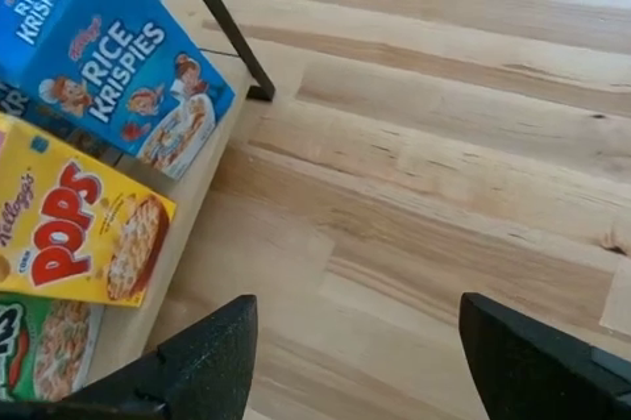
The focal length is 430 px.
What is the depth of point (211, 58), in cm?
30.5
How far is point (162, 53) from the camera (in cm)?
22.6
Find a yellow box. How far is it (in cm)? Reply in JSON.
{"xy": [27, 221], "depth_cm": 18.9}
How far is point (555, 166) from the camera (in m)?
0.279
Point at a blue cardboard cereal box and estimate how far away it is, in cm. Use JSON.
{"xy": [102, 57], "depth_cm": 20.0}
